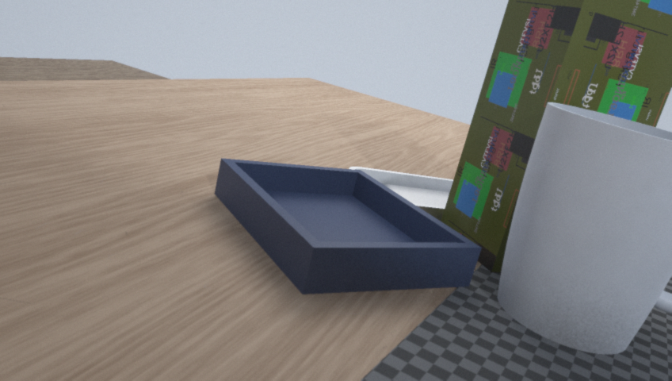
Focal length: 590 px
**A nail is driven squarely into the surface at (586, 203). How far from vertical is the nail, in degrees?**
88 degrees

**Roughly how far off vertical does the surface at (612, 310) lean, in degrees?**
7 degrees

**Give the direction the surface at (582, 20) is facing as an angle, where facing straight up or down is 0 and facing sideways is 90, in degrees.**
89 degrees

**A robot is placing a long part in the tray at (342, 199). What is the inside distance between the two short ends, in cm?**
12 cm

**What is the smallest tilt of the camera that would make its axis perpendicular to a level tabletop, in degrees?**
74 degrees

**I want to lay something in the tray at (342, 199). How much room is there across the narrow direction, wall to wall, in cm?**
9 cm

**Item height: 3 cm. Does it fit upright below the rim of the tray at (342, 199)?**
no

